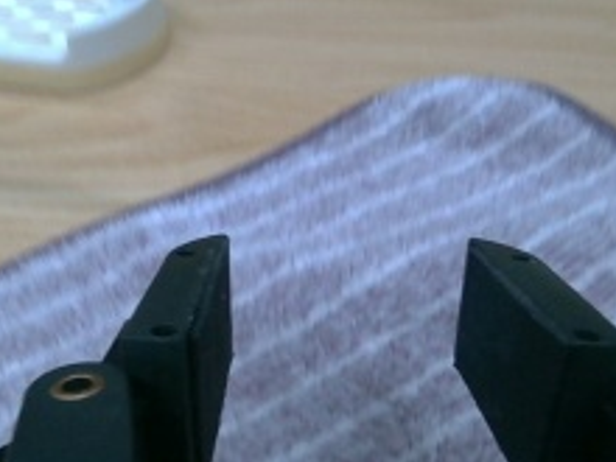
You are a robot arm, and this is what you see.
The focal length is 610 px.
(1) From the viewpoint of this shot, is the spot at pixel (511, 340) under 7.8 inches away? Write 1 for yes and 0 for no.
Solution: 1
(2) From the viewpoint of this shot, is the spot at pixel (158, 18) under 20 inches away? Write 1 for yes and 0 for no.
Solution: 1
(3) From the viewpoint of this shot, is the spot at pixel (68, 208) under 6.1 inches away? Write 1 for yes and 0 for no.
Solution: 0
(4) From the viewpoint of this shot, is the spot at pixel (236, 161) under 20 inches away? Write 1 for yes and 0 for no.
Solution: 1
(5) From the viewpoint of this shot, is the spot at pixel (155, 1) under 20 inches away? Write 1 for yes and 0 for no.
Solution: 1
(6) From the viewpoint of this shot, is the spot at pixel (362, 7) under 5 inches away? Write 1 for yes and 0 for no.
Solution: 0
